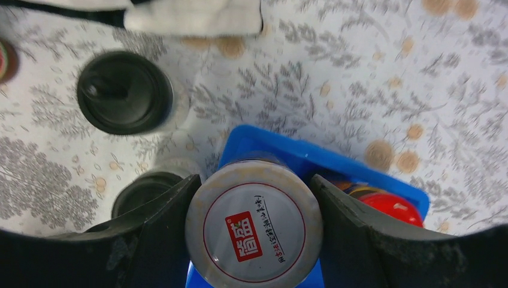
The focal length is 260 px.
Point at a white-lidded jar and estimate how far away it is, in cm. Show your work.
Position in the image: (254, 222)
Opposite edges: (186, 222), (321, 222)
Apparent size = 321 - 186 = 135 px
True size ≈ 5.5 cm
Depth = focal length · true size / apparent size = 260 · 5.5 / 135 = 10.6 cm
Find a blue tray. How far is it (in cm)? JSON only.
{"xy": [307, 159], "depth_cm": 22.5}
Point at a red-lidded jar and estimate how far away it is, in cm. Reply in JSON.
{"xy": [13, 61], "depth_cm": 26.4}
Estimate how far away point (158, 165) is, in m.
0.29
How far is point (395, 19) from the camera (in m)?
0.31
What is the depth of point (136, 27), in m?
0.27
